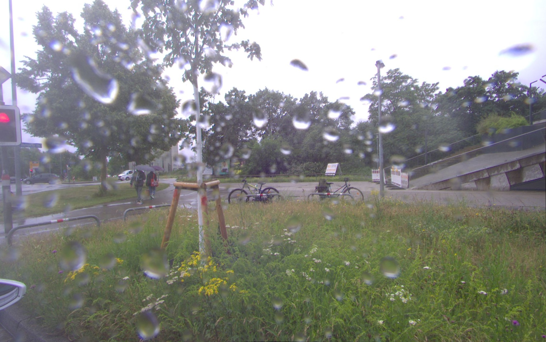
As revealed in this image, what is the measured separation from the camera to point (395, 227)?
216 inches

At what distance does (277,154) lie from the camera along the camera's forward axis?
145 feet

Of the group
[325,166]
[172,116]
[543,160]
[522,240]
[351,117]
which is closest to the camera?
[522,240]

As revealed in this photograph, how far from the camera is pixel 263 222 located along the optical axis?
614 cm

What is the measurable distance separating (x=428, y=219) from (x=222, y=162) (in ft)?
152

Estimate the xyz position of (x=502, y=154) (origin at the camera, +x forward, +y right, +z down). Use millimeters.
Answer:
(13284, 10895, -981)

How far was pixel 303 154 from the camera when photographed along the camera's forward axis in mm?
45026

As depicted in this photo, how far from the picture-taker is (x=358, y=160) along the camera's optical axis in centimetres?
3933

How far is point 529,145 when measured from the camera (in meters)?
12.8

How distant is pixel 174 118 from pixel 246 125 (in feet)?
79.7

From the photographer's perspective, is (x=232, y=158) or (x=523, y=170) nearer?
(x=523, y=170)

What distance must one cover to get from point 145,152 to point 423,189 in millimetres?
26390

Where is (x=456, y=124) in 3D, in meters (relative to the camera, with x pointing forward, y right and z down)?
(34.80, 22.79, -6.22)

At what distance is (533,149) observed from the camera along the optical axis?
14.0m

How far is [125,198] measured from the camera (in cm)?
1552

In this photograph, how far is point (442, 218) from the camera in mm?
5314

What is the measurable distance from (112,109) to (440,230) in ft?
59.5

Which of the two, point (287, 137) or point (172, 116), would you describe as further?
point (287, 137)

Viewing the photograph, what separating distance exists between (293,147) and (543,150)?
3587cm

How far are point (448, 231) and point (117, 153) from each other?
992 inches

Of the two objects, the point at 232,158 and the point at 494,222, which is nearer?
the point at 494,222

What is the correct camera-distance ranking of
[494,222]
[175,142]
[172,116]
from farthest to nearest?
1. [175,142]
2. [172,116]
3. [494,222]

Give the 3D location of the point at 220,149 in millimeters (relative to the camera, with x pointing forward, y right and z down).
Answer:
(48473, -9190, -4431)
